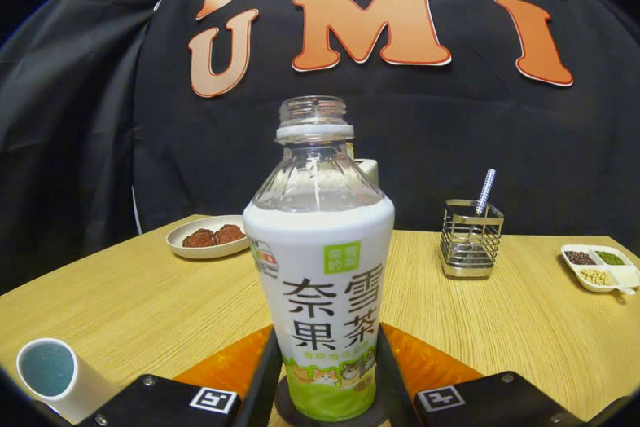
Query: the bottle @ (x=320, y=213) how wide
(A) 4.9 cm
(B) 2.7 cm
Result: A
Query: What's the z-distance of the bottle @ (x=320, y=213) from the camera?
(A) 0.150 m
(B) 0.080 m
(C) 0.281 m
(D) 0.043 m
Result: B
